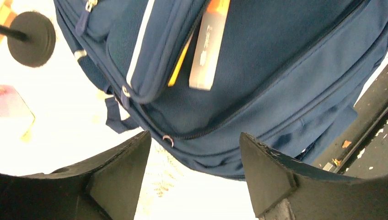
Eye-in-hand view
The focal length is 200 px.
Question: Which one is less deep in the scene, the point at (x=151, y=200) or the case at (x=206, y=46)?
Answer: The case at (x=206, y=46).

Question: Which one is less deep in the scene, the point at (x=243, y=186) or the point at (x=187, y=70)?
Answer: The point at (x=187, y=70).

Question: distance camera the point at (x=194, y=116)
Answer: 201 millimetres from the camera.

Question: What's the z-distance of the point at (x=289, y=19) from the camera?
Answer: 174 millimetres, roughly.

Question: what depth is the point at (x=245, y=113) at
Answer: Roughly 182 millimetres from the viewpoint.

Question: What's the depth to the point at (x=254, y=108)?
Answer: Estimated at 181 millimetres.

